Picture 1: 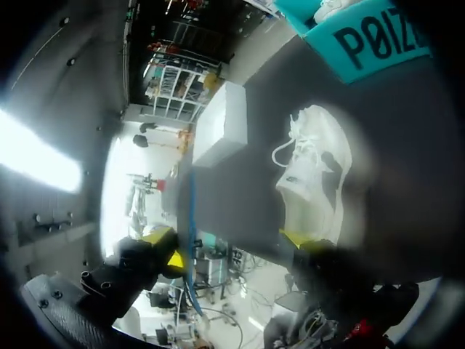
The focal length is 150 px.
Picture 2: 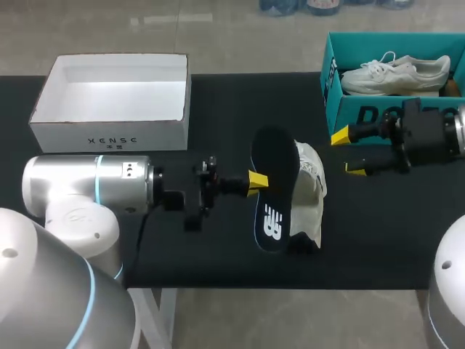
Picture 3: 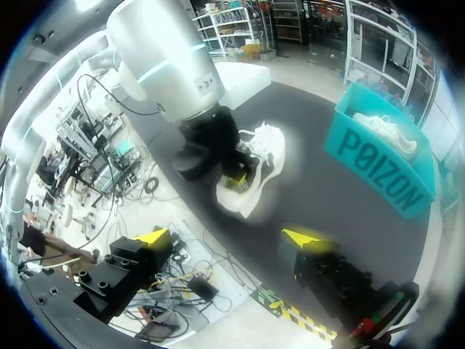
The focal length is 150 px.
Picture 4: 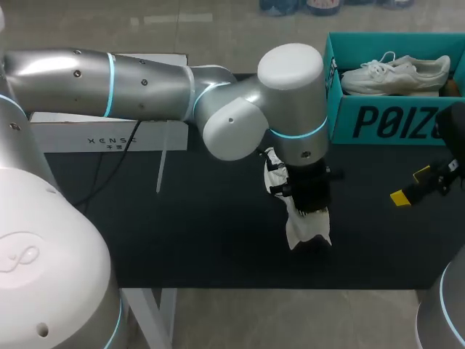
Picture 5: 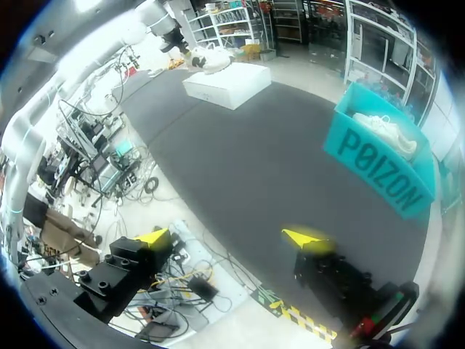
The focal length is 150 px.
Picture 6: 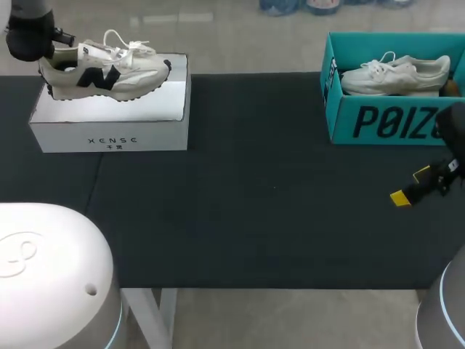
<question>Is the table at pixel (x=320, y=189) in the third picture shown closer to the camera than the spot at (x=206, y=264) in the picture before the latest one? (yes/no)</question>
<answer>yes</answer>
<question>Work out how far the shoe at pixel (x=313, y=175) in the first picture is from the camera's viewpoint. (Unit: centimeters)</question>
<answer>roughly 20.3 centimeters</answer>
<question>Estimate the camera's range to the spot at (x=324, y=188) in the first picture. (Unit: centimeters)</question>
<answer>roughly 20.1 centimeters</answer>
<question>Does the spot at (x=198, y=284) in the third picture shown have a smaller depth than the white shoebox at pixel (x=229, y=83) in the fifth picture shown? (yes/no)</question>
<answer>no</answer>
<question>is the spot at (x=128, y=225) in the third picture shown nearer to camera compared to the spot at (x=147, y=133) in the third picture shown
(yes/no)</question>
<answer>no</answer>
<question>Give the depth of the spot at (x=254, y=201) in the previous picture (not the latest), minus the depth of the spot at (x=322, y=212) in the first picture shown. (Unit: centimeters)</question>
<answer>19.6 centimeters</answer>
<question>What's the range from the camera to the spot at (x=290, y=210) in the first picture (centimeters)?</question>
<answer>roughly 24.2 centimeters</answer>
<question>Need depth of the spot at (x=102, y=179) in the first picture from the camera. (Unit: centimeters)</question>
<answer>roughly 358.5 centimeters</answer>
